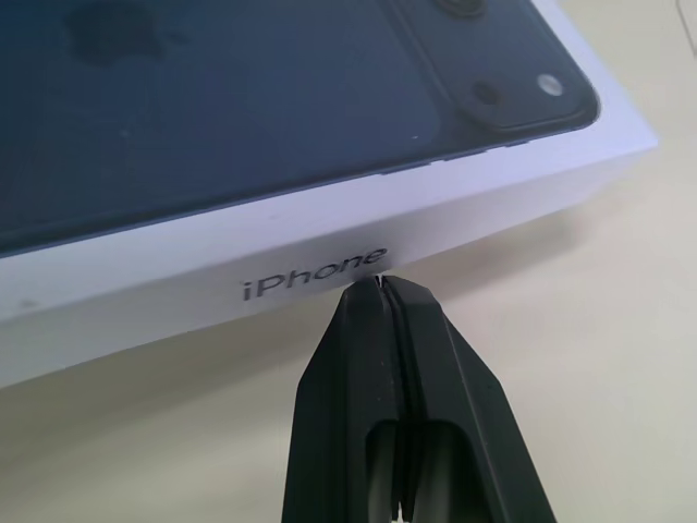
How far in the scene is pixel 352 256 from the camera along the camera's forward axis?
0.09 meters

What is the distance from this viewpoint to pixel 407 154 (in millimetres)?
87

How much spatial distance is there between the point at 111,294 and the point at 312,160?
0.137 feet

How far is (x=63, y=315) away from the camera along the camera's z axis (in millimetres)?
67

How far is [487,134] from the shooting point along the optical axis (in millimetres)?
95

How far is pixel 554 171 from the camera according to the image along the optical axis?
0.318 feet

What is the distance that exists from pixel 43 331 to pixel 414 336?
0.196ft

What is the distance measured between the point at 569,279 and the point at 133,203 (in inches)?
5.11

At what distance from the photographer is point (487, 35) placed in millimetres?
106

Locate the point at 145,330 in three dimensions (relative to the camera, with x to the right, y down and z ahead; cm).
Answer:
(-3.7, 1.3, 8.0)

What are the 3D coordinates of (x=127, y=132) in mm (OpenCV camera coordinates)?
(-38, -23, 75)

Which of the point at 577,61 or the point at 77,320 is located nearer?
the point at 77,320

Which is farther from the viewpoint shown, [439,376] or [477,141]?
[477,141]

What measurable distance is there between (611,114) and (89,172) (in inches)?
4.68

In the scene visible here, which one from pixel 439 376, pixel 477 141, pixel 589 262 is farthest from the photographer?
pixel 589 262

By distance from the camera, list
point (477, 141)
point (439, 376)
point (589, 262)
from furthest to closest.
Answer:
1. point (589, 262)
2. point (477, 141)
3. point (439, 376)

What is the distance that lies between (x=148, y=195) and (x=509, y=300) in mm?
106

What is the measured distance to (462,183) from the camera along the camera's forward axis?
8.9 centimetres

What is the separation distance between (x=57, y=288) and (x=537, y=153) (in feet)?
0.32

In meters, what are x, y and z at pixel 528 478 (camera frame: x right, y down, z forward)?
(0.024, 0.029, 0.056)

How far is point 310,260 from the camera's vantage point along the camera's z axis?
8.4cm

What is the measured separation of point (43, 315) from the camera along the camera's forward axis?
0.07 metres
